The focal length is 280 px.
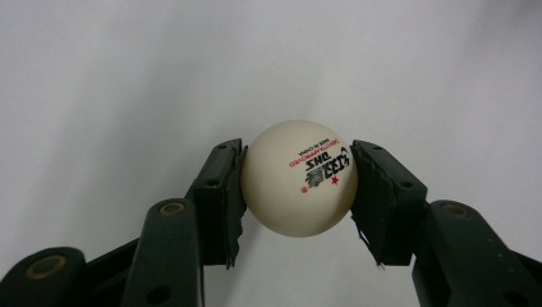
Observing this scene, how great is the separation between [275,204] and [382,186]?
0.089 feet

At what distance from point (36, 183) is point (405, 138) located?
0.703 feet

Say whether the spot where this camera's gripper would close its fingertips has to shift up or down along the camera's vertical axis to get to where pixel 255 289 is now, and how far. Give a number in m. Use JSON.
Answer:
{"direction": "down", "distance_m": 0.072}

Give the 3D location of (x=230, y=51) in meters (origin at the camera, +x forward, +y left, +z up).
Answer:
(0.160, 0.023, 0.059)

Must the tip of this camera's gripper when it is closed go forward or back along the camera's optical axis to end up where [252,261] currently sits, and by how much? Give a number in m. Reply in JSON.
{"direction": "forward", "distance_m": 0.049}

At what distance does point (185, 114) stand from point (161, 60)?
3.3 cm

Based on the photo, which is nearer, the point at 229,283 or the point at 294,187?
the point at 294,187

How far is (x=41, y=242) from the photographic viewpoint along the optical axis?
0.500 feet

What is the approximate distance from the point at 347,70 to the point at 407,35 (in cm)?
4.4

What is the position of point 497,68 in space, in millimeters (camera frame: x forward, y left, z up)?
(173, -142, 54)

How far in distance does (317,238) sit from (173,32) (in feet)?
0.479

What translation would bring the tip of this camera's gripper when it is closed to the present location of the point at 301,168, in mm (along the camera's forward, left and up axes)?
(-44, 2, 4)

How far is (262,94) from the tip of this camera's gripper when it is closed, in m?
0.066

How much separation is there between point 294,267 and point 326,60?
0.408 feet

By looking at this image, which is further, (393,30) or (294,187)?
(393,30)

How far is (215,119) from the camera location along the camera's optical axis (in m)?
0.160

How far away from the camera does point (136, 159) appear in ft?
0.513

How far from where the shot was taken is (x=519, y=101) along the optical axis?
0.572 ft

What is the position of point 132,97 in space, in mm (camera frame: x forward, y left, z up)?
(156, 78, 32)

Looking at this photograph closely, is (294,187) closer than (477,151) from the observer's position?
Yes

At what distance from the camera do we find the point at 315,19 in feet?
0.537

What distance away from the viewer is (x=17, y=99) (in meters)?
0.151

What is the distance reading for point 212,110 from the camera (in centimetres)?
16.0

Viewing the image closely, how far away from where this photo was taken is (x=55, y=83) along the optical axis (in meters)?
0.152

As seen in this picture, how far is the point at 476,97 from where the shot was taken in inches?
6.77
